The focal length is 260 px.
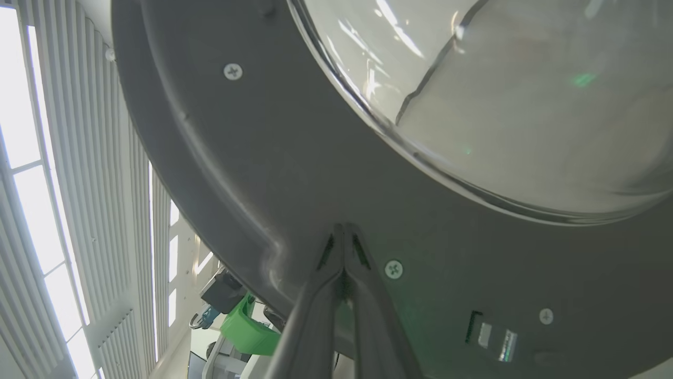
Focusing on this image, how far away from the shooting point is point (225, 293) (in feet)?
0.76
